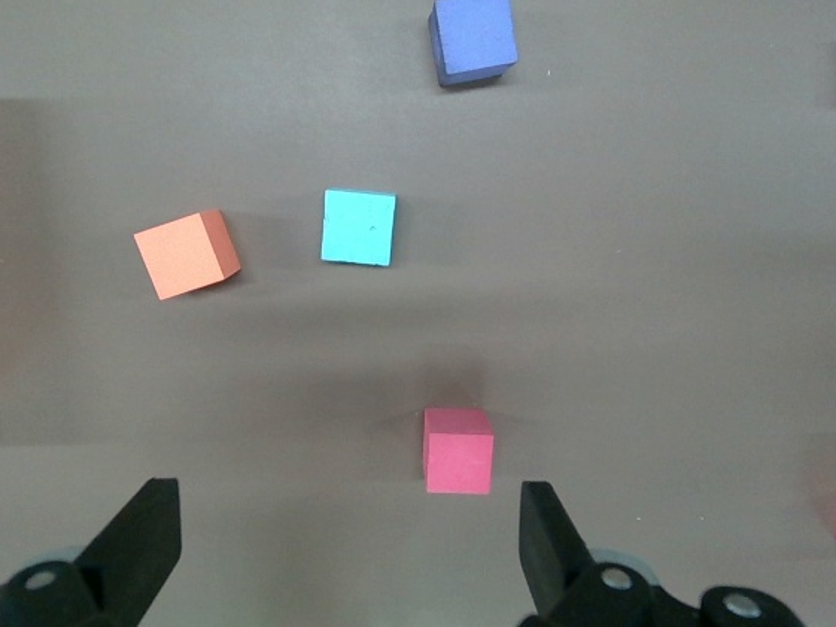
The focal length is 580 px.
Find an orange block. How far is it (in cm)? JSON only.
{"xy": [187, 253], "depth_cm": 48.2}
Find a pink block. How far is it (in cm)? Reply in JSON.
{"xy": [459, 434], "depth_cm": 52.0}
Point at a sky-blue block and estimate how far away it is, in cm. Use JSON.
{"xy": [471, 24], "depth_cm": 45.6}
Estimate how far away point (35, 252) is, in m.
0.543
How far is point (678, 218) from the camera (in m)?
0.546
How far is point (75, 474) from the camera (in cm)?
58.4
